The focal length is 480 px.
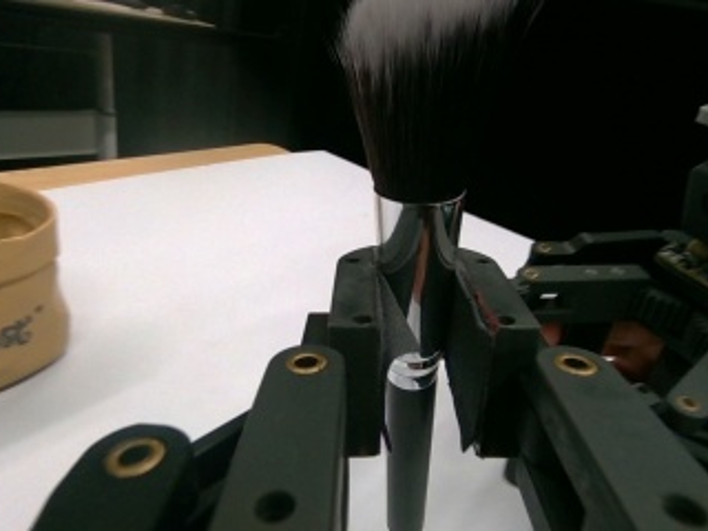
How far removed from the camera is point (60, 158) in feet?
5.461

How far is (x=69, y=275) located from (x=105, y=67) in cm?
156.3

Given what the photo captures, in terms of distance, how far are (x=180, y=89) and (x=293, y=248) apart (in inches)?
79.08

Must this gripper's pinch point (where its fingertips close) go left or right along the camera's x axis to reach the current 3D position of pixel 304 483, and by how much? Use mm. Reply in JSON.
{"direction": "left", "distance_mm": 18}

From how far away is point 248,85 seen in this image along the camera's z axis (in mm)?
1462

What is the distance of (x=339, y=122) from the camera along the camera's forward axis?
1562 mm

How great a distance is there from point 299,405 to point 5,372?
217 millimetres

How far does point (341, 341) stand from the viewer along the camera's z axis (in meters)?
0.077

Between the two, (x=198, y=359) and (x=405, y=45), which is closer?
(x=405, y=45)

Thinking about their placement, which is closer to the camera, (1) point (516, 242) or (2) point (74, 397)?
(2) point (74, 397)

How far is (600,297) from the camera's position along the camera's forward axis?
6.95 inches

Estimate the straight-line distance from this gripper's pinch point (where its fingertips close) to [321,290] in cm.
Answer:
24.6

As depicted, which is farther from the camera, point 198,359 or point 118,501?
point 198,359

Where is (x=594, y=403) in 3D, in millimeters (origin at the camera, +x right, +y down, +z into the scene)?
(31, 18, 61)

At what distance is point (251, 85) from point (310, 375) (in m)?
1.534

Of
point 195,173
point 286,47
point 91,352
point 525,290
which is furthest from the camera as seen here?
point 286,47

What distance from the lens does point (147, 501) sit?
50mm

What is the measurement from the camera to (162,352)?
26.7 centimetres

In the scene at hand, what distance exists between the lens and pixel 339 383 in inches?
2.62

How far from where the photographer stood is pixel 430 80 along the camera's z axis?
72mm

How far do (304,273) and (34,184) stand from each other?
28.3cm

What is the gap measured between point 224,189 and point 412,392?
43.0cm

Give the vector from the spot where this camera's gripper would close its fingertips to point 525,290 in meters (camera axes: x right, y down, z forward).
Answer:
(0.049, 0.002, 0.059)

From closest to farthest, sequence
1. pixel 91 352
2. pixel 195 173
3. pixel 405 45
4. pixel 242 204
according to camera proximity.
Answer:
1. pixel 405 45
2. pixel 91 352
3. pixel 242 204
4. pixel 195 173

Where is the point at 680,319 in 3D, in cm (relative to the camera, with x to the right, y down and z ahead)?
(11.7, 2.0, 16.9)

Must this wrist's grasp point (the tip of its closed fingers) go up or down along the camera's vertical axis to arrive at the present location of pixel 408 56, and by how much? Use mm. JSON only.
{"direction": "up", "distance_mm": 39}

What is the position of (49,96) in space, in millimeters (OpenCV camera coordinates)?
(-967, -539, 1543)
